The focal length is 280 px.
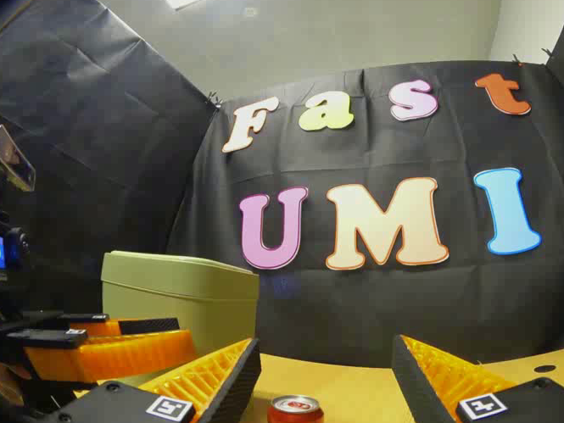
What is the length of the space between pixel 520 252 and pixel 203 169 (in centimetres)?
134.8

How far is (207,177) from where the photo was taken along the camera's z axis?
1273mm

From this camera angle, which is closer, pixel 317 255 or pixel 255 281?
pixel 255 281

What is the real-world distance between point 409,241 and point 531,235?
1.275 ft

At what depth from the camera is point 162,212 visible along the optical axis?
109.1 cm

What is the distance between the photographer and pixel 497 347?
46.1cm

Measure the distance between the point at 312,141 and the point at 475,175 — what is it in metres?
0.642

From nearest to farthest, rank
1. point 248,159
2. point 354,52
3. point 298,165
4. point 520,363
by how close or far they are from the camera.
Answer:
point 520,363, point 298,165, point 248,159, point 354,52

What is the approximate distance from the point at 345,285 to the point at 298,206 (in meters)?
0.355

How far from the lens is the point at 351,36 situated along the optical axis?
1501 mm

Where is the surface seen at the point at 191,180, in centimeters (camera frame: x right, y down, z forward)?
(-43.9, -16.9, 123.8)

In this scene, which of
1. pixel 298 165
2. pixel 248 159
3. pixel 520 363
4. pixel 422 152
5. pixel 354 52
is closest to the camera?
pixel 520 363

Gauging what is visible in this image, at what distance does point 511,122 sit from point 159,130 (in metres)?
1.489

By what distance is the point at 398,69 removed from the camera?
40.50 inches

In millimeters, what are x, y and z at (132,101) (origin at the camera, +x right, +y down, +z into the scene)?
(-729, -579, 1023)

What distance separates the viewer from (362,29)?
1.428 metres

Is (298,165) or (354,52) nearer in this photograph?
(298,165)

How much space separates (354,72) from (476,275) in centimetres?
116.6

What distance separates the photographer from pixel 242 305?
374 millimetres

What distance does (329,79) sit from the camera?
121.0cm

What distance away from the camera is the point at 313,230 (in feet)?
2.948

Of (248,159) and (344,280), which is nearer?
(344,280)

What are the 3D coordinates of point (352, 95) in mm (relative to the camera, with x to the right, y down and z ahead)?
(294, -596, 1078)
